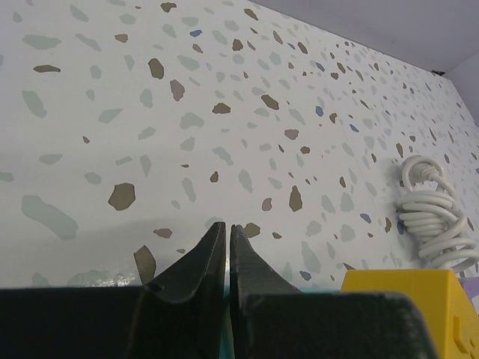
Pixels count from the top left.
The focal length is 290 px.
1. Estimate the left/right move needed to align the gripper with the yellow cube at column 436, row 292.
Right 10.6 cm.
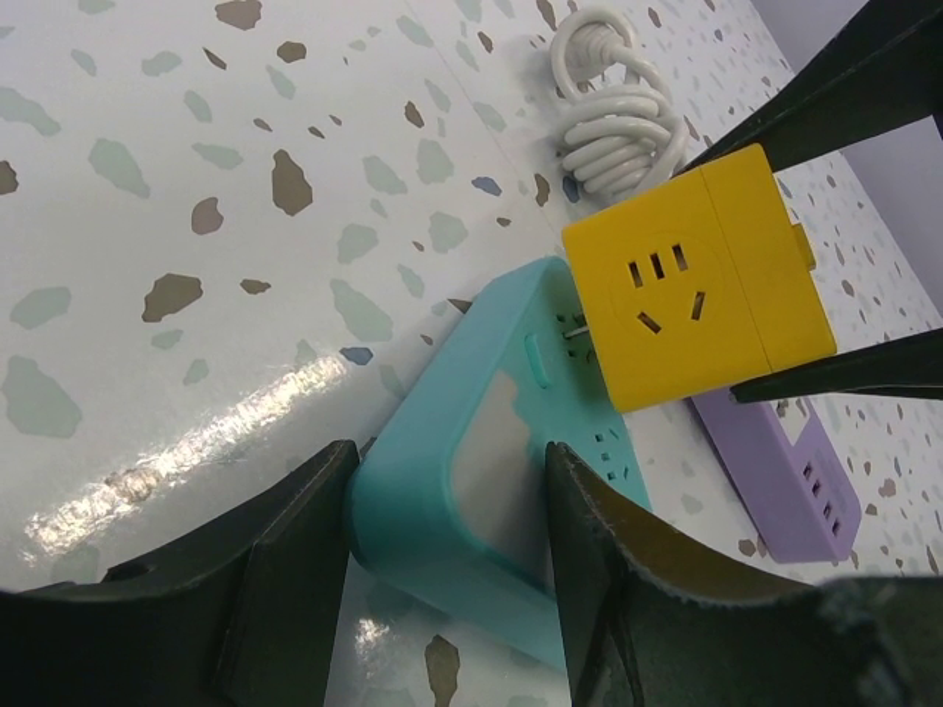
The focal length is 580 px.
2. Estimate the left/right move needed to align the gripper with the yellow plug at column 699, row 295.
Right 6.6 cm.
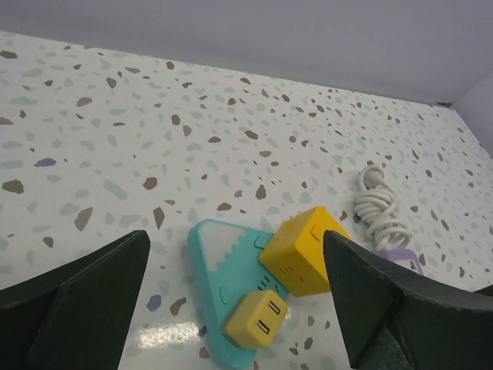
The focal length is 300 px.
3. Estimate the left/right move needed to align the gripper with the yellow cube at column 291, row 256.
Right 4.3 cm.
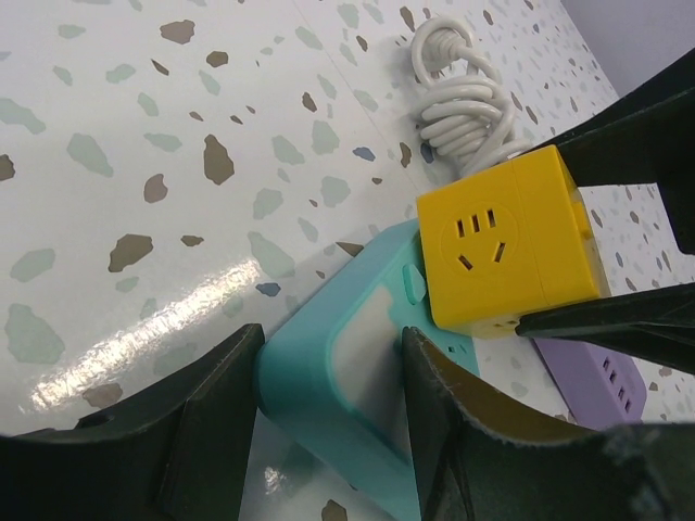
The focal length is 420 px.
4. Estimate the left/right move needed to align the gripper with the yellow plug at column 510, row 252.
Right 6.5 cm.
